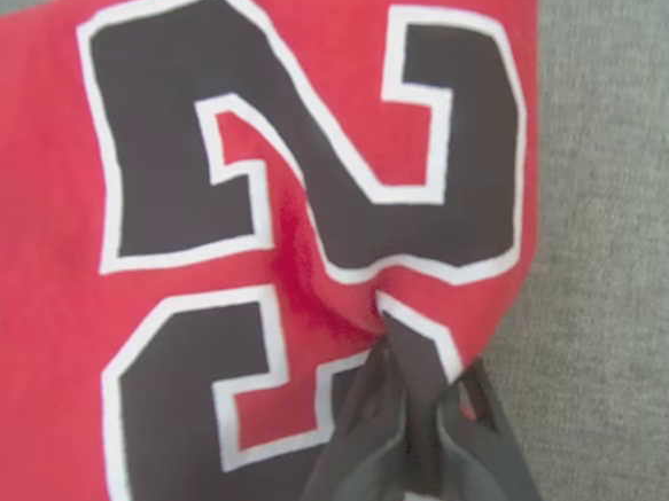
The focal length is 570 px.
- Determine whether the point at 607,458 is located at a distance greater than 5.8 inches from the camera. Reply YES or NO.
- NO
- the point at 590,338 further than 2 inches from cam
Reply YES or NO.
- YES
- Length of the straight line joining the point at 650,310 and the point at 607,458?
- around 1.3 inches
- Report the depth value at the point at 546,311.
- around 4.6 inches
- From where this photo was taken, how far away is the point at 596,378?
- around 4.4 inches
